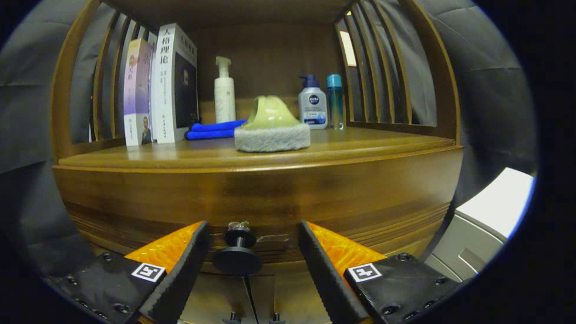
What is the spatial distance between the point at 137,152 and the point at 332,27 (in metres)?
0.62

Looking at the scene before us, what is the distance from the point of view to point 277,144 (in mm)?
168

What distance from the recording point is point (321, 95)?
39.8cm

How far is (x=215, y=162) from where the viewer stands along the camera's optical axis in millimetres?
143

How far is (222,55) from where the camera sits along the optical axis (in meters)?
0.43

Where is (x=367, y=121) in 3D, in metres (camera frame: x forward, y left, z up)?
(0.419, -0.190, 0.104)

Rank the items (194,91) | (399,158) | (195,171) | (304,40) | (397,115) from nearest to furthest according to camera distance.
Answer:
(195,171) → (399,158) → (397,115) → (194,91) → (304,40)

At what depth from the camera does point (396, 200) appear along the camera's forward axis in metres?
0.17

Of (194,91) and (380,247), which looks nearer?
(380,247)

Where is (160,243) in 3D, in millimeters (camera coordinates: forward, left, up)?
(93, 79, -63)

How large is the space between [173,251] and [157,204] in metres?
0.07

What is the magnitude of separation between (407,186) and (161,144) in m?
0.34

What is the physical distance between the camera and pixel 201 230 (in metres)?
0.12

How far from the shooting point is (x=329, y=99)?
1.384ft

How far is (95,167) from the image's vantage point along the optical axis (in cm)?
12.1

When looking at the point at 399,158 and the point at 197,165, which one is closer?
the point at 197,165

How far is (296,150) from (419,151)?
13.4 centimetres
